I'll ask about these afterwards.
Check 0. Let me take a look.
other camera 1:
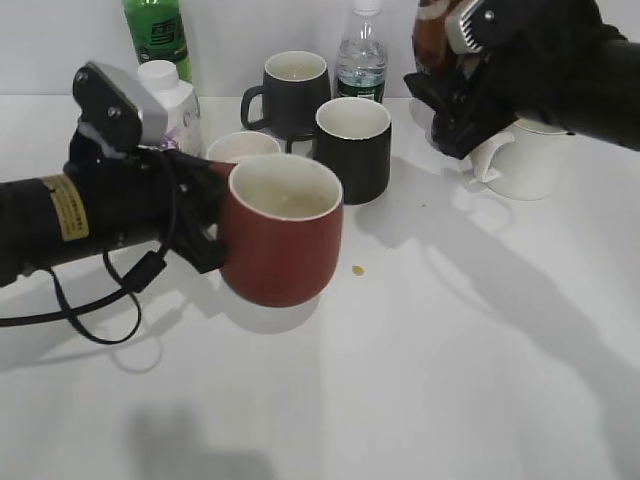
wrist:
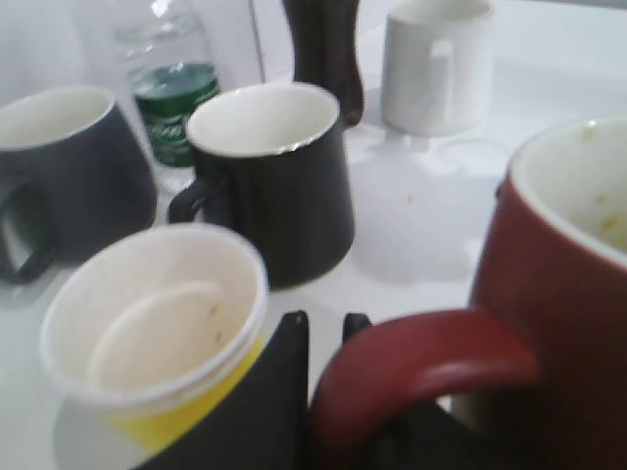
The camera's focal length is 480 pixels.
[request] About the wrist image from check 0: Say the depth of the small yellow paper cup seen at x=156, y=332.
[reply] 7.1in
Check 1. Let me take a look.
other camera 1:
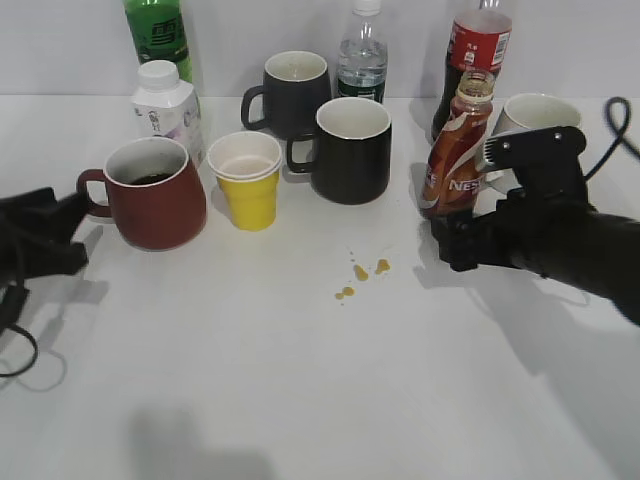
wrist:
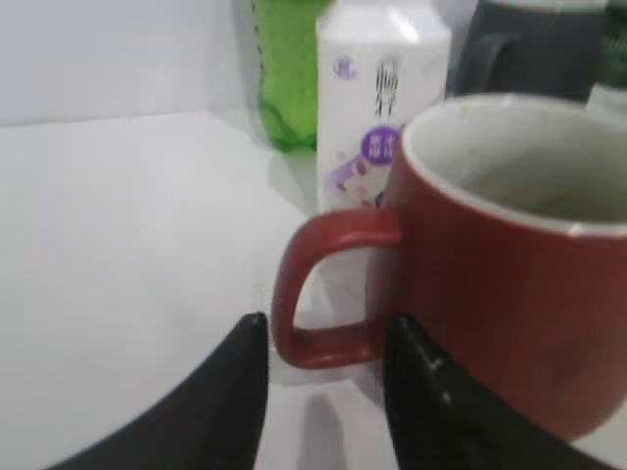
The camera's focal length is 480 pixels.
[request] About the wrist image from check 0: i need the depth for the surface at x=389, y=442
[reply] 2.7in
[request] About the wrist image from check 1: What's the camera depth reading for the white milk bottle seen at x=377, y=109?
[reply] 8.3in
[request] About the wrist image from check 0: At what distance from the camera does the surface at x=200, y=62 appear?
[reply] 11.3in
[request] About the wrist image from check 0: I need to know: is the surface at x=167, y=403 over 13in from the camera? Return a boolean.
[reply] false
